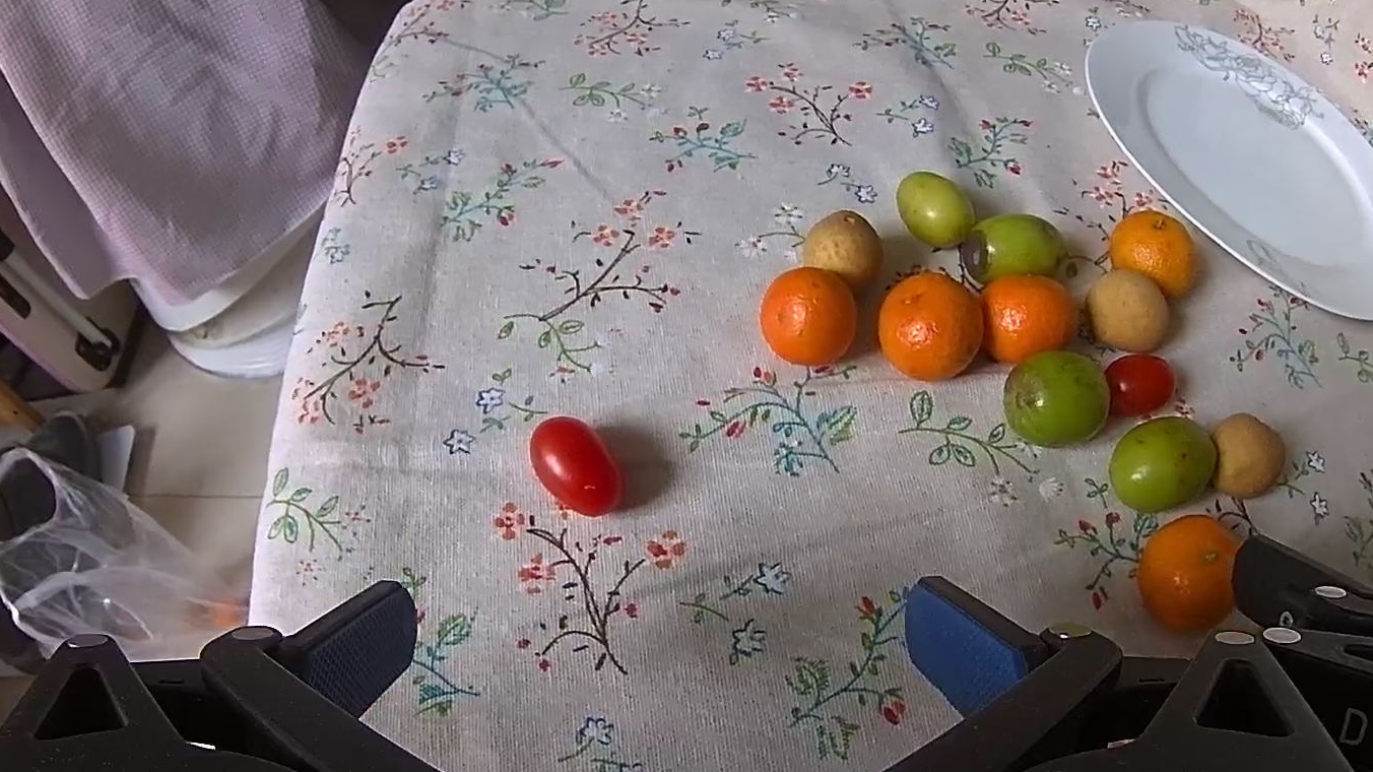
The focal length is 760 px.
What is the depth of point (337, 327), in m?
0.250
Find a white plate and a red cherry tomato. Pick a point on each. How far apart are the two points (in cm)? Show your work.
White plate: pixel (1245, 149), depth: about 27.1 cm
Red cherry tomato: pixel (573, 465), depth: about 20.2 cm
Gap in the image plane: about 33.5 cm
Depth gap = 27.1 - 20.2 = 6.9 cm
Straight-line distance = sqrt(gap in the image plane^2 + depth gap^2) = sqrt(33.5^2 + 6.9^2) = 34.2 cm
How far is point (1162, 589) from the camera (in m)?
0.167
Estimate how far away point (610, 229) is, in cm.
27.0
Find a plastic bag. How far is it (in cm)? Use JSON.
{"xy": [128, 598], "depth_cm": 38.2}
